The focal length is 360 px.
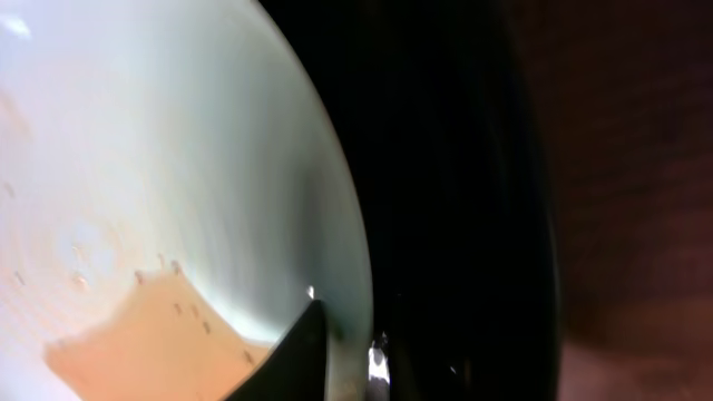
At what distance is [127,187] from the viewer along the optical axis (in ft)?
0.326

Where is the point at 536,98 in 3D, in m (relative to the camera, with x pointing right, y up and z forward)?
(0.042, 0.023, 0.083)

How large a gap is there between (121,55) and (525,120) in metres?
0.100

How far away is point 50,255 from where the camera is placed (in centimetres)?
10.9

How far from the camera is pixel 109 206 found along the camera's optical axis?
0.333ft

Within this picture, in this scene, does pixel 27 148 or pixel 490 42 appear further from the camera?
pixel 27 148

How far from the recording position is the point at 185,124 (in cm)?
9.2

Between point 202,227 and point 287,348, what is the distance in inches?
1.84

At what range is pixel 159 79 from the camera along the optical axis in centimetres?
9.0

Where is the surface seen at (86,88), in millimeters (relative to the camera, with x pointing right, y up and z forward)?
(-70, 29, 94)

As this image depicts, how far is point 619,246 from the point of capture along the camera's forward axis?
85 mm

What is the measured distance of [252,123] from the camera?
0.090 m

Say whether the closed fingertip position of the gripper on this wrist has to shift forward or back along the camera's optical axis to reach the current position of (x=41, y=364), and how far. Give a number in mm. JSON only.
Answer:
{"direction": "forward", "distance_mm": 26}

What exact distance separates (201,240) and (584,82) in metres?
0.103

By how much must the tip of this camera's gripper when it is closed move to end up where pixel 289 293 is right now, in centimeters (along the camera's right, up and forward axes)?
(-1.7, 0.9, 0.3)

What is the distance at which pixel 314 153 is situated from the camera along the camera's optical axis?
8.9 cm

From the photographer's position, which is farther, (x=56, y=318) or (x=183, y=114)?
(x=56, y=318)

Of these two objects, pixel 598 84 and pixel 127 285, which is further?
pixel 127 285

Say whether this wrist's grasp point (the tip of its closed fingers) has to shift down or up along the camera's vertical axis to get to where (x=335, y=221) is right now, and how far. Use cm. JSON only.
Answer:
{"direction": "up", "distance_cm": 2.9}

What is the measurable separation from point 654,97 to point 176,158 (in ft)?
0.375

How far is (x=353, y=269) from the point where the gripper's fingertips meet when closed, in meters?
0.017

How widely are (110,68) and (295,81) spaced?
4.9cm

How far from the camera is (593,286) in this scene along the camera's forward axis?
0.088 m

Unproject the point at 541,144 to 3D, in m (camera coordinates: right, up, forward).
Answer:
(0.044, 0.013, 0.084)

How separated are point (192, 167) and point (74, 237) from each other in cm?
4.7
